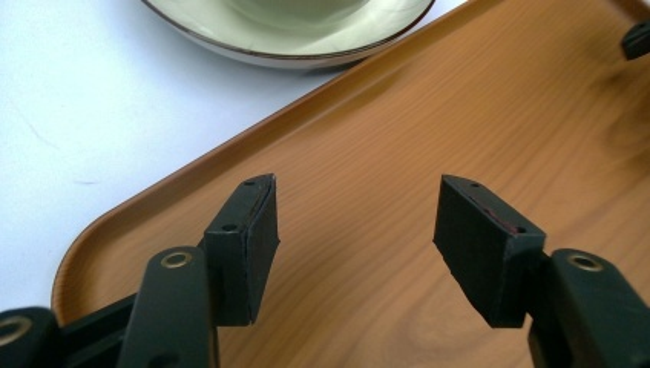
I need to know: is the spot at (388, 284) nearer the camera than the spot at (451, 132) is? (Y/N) Y
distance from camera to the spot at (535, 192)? Around 8.6 inches
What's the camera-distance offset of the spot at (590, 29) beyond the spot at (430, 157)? Around 2.9 inches
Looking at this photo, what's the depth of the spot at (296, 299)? Around 6.7 inches
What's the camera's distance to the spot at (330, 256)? Around 7.3 inches
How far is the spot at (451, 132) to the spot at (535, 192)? Around 2.6 inches
